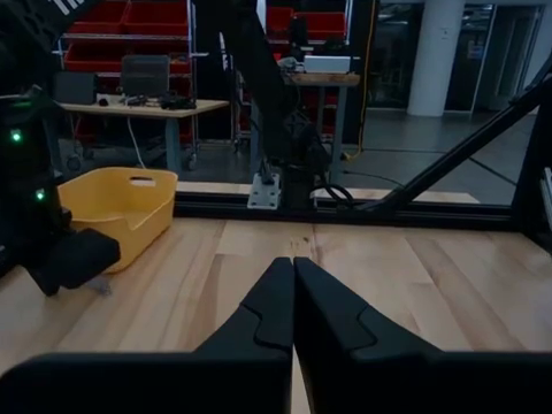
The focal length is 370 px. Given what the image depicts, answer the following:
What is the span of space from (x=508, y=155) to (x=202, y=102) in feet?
10.698

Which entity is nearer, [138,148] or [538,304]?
[538,304]

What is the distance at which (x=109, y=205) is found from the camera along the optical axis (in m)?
0.601

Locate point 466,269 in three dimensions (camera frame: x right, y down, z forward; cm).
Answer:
(24.8, 8.2, 49.8)

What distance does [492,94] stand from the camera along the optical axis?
5.248 metres

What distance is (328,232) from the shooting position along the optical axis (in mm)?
584

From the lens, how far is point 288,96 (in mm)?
530

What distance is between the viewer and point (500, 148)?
431.5 centimetres

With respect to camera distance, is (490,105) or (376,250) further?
(490,105)

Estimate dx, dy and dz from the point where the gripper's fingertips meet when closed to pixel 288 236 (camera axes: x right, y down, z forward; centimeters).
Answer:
(1.3, 2.4, 45.5)

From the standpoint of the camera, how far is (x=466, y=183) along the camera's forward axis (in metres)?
3.327

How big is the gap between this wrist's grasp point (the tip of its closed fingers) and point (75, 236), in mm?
298

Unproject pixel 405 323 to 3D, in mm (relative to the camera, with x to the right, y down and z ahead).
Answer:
(132, 120, 388)

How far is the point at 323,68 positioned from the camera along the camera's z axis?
2629 millimetres

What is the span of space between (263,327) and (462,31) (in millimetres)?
5944

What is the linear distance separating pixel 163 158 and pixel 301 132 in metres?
2.764

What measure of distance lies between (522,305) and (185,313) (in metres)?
0.374

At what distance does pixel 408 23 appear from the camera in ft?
16.063

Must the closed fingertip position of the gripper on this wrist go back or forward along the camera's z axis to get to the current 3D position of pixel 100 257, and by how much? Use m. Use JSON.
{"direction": "forward", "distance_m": 0.219}

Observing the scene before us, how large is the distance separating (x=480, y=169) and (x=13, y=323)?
4046mm

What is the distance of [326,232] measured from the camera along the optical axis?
1.915ft

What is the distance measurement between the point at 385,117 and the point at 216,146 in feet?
8.740

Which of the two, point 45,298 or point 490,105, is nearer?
point 45,298

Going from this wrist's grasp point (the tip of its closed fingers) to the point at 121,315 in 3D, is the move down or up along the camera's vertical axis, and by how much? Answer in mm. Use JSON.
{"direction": "down", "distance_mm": 93}

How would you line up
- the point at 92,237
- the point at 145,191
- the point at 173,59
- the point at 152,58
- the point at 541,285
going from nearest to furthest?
the point at 92,237
the point at 541,285
the point at 145,191
the point at 152,58
the point at 173,59

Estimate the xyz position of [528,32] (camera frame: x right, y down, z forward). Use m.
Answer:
(3.232, -2.236, 4.944)

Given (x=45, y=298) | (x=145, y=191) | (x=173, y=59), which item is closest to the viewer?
(x=45, y=298)
